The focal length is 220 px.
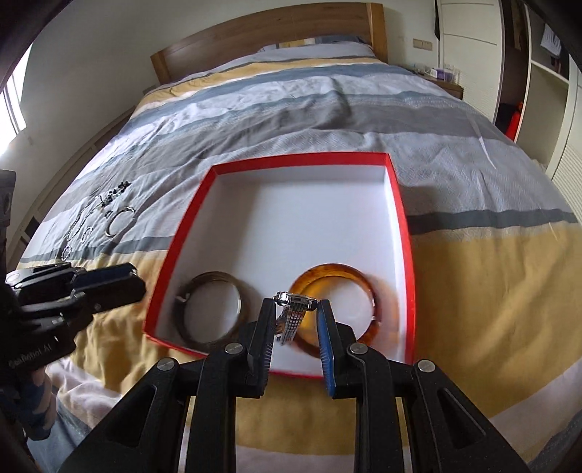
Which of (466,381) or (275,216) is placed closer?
(466,381)

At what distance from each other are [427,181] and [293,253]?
17.7 centimetres

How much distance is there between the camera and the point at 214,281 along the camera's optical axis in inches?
7.97

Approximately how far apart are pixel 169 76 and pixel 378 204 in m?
2.083

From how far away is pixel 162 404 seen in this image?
4.6 cm

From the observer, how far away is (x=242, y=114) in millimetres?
469

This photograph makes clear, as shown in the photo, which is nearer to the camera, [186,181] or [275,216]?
[275,216]

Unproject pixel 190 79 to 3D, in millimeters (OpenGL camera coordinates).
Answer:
(-711, 1129, -1061)

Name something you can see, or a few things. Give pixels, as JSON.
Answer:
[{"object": "large silver bangle", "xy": [118, 220]}, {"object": "silver chain bracelet", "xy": [292, 313]}, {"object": "dark bangle", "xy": [203, 287]}, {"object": "headboard", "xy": [269, 40]}, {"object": "amber bangle", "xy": [358, 278]}]

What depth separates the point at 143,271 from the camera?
216mm

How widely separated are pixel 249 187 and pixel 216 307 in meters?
0.149

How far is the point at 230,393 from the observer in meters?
0.058

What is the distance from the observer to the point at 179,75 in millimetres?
1248

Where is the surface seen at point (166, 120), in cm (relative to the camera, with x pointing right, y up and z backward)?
(-51.7, 50.9, -67.5)

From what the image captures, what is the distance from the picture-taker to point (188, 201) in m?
0.285

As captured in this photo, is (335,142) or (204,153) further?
(204,153)

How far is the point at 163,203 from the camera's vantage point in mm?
295

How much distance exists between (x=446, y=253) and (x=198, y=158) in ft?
1.310
